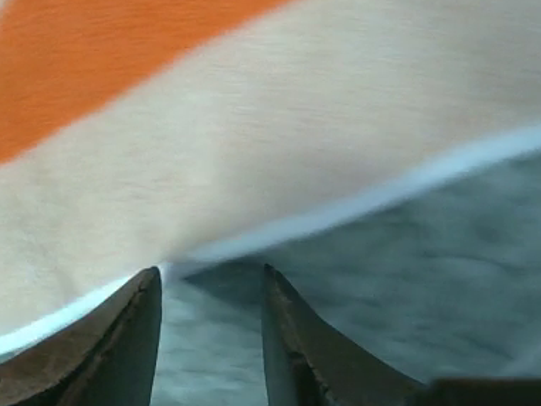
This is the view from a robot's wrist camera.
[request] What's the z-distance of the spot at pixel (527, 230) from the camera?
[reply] Depth: 131 mm.
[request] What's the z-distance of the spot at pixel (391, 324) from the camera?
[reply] Depth: 148 mm.
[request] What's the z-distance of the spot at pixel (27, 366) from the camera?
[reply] Depth: 81 mm.
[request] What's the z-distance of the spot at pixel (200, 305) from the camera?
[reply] Depth: 159 mm.
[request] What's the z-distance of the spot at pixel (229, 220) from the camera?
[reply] Depth: 146 mm.
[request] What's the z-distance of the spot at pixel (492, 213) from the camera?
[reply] Depth: 132 mm.
